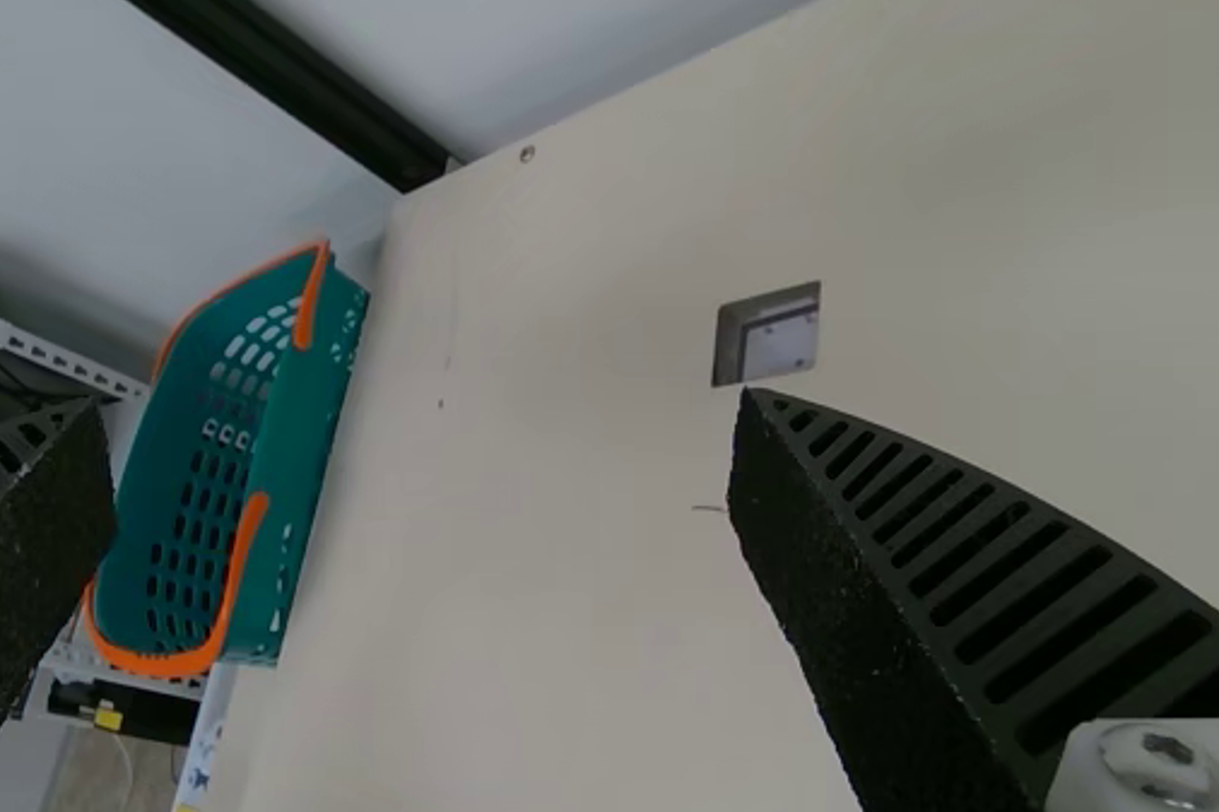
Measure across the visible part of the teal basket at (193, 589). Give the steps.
True size: about 38.5 cm
Edge pixels: (169, 678), (275, 262)
Size in pixels = sqrt((275 - 169)^2 + (678 - 262)^2) = 429 px
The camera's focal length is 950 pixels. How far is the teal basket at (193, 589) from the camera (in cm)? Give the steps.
Distance = focal length * true size / size in pixels = 950 * 38.5 / 429 = 85.3 cm
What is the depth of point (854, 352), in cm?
45.9
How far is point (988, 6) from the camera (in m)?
0.47
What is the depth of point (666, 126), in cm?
62.2
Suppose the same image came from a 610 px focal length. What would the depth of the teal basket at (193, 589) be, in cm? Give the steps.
Distance = focal length * true size / size in pixels = 610 * 38.5 / 429 = 54.7 cm
